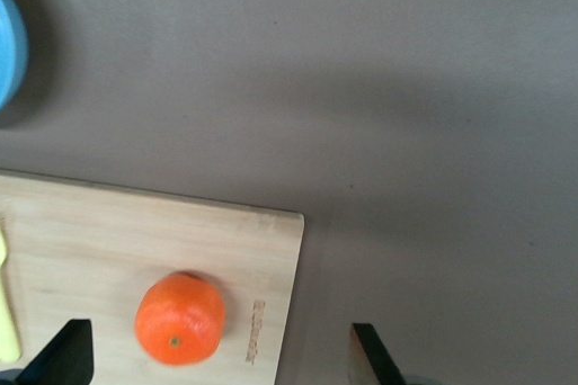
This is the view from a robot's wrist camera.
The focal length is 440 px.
1. Is the orange's width bigger than 30 mm? (Y/N)
Y
2. Estimate, in the real 3D scene, the distance from the orange at pixel (x=181, y=311) to the cutting board at pixel (x=91, y=244). Answer in millimetres. Reply in plain English.
The segment joining the orange at pixel (x=181, y=311) and the cutting board at pixel (x=91, y=244) has a length of 107 mm.
